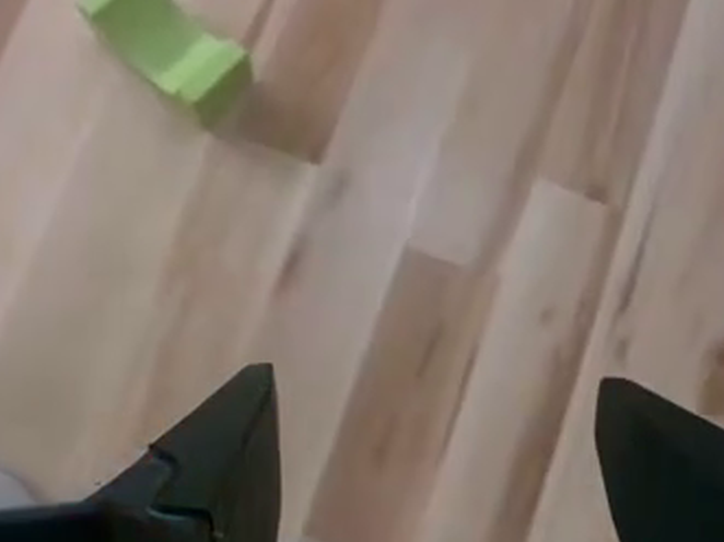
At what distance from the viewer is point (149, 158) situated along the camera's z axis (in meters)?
0.296

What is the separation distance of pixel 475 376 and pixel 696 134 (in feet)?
0.505

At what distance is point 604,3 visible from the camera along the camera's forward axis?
0.324 metres

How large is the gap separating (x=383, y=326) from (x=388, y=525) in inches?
3.14

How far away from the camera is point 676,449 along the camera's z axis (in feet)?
0.254

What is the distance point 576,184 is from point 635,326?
0.068 metres

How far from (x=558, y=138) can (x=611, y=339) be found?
92 millimetres

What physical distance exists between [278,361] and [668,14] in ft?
0.790

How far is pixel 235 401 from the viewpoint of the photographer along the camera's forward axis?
0.296 ft

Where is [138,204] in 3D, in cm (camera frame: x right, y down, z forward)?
(-8.9, -2.7, 29.3)

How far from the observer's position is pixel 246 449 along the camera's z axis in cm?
7.7

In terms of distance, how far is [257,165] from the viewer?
0.299m

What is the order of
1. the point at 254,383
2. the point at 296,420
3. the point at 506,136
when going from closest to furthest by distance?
the point at 254,383 < the point at 296,420 < the point at 506,136

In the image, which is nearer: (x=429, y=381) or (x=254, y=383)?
(x=254, y=383)

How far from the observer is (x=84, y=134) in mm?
296

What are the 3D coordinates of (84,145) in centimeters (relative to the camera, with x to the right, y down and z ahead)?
(-11.1, -5.0, 29.5)

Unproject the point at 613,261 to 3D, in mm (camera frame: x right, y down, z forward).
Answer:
(111, -4, 305)

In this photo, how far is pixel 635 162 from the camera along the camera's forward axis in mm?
312

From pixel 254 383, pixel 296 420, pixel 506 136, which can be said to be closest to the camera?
pixel 254 383

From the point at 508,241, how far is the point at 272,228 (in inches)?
3.93

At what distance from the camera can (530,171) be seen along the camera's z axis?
1.011 feet

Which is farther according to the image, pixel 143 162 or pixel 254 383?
pixel 143 162

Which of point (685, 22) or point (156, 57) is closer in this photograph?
point (156, 57)
